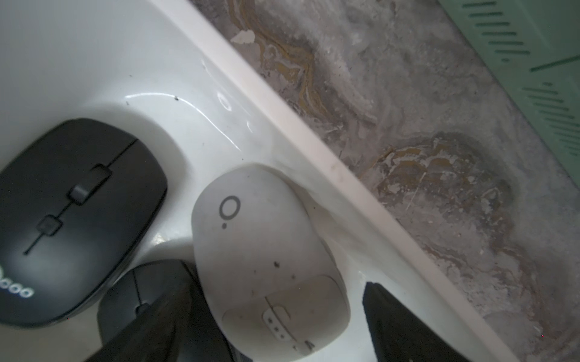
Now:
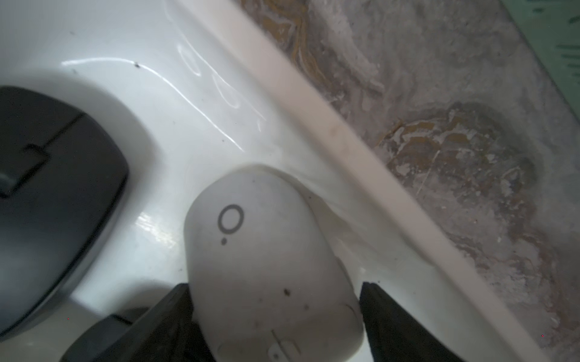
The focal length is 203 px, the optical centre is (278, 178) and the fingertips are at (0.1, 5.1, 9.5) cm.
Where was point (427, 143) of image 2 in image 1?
[415, 166]
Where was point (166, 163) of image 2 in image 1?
[195, 178]
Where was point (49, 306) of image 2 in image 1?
[97, 295]
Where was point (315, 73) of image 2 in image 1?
[319, 107]
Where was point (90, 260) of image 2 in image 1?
[131, 257]
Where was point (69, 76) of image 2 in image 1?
[123, 107]
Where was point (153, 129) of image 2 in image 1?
[186, 150]
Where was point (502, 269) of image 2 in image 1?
[485, 279]
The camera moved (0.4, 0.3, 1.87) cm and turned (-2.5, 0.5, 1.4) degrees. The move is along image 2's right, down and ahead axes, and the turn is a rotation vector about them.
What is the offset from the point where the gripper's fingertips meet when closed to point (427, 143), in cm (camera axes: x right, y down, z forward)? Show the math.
In image 1: (415, 166)
Lens distortion: small, but non-square pixels can throw off triangulation
Depth ≈ 11.2 cm
Right of the camera ≈ 8.3 cm
Down from the camera ≈ -1.8 cm
From the fingertips = (right, down, depth) - fingertips = (8.3, -1.8, 11.2) - (0.1, 5.1, 9.5) = (8.2, -6.9, 1.7) cm
If I closed now, would that point be between the fingertips? no
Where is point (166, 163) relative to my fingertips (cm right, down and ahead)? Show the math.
In image 1: (195, 178)
Lens distortion: small
With the camera's turn undone = (195, 178) rotated by (2.5, -0.5, -1.4) degrees = (193, 171)
Parallax in x = 193 - 166 = 27 px
Pixels from centre = 193 - 278 = -85 px
Depth = (focal length × move right - pixels from centre × move ahead) / parallax = (203 × 0.4 - (-85) × 1.87) / 27 = (81.2 - (-158.95)) / 27 = 240.15 / 27 = 8.9 cm
Right of the camera = (x - centre x) × depth / focal length = (166 - 278) × 8.9 / 203 = -4.9 cm
Down from the camera = (y - centre y) × depth / focal length = (163 - 178) × 8.9 / 203 = -0.7 cm
From the fingertips = (right, down, depth) - fingertips = (-4.9, -0.7, 8.9) - (0.1, 5.1, 9.5) = (-5.0, -5.8, -0.6) cm
If I closed now, would that point be between the fingertips? no
